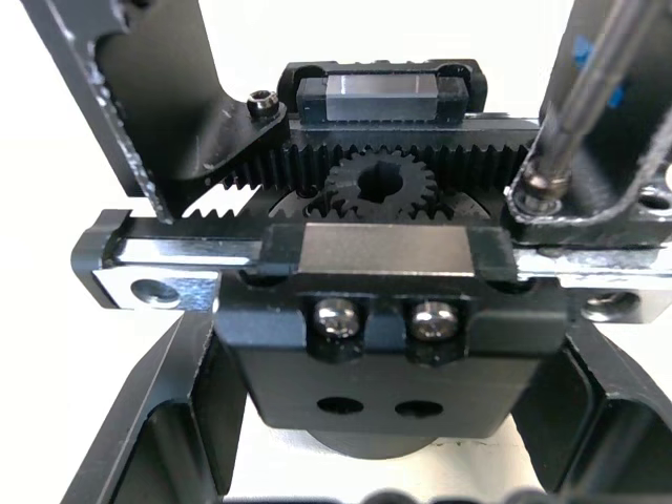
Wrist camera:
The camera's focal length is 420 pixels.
sensor-to-spot at pixel column 392, row 382 distance:
5.7 cm
depth to the spot at pixel column 411, row 212:
7.2 cm
far object the spot at pixel column 327, row 477 vs the spot at pixel column 149, row 448:
the spot at pixel column 327, row 477
the spot at pixel column 639, row 426 camera range:
6.0 cm
the spot at pixel column 427, row 79 z-depth:
7.5 cm
est. distance the spot at pixel column 327, row 477 to the spot at pixel column 639, row 426:
5.9 cm
measured distance the spot at pixel column 149, row 448 to the spot at pixel column 339, row 239:
4.1 cm
the spot at pixel column 339, row 239 camera range:
5.7 cm
